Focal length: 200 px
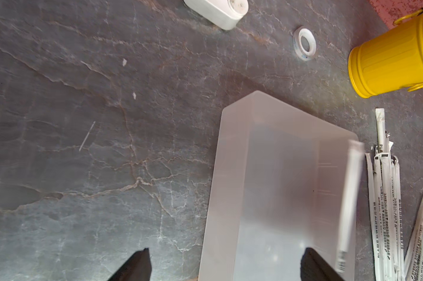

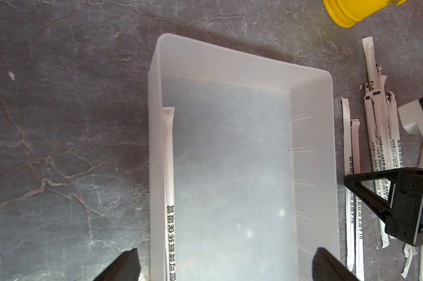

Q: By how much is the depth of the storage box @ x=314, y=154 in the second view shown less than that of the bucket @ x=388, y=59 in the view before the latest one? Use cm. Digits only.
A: 9.3
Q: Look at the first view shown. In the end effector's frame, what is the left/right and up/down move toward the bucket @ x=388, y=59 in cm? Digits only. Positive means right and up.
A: [+25.8, +6.0]
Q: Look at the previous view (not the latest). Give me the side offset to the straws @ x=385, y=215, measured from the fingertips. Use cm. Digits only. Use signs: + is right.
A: +31.0
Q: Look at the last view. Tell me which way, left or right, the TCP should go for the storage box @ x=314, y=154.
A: right
